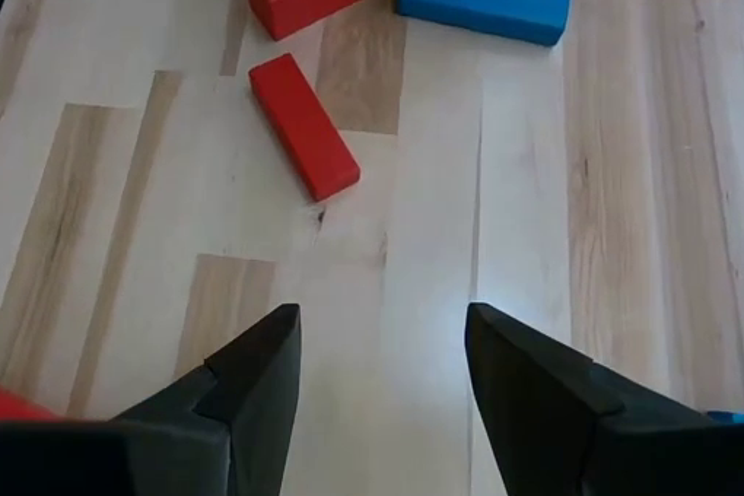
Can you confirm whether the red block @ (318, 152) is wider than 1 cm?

Yes.

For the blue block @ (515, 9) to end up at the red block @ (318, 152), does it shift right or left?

Left.

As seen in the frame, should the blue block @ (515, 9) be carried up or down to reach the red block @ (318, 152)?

Down.

